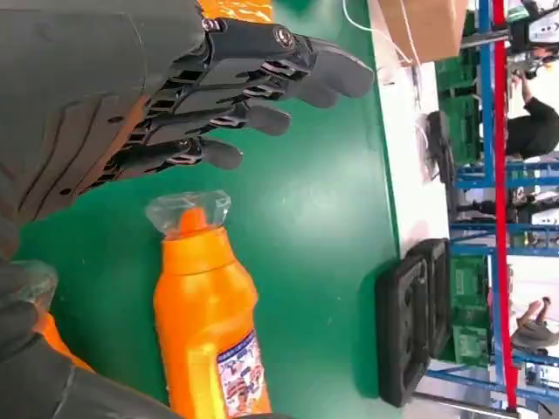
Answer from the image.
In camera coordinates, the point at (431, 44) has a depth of seventy-one centimetres.
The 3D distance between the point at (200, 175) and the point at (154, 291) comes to ten centimetres.
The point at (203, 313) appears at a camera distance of twenty-five centimetres.
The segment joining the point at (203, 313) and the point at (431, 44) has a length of sixty-eight centimetres.
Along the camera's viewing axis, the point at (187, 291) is twenty-five centimetres out.
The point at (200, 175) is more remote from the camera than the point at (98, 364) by seven centimetres.
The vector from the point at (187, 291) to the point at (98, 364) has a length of seven centimetres.
